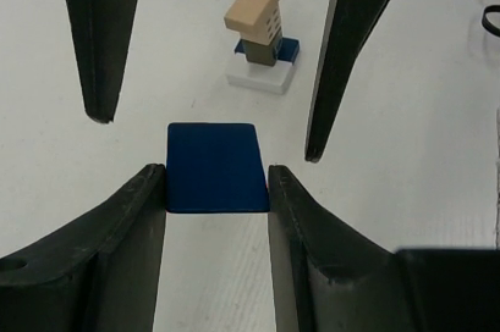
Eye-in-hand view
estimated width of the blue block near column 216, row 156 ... 3.0 centimetres
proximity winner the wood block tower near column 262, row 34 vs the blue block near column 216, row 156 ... the blue block
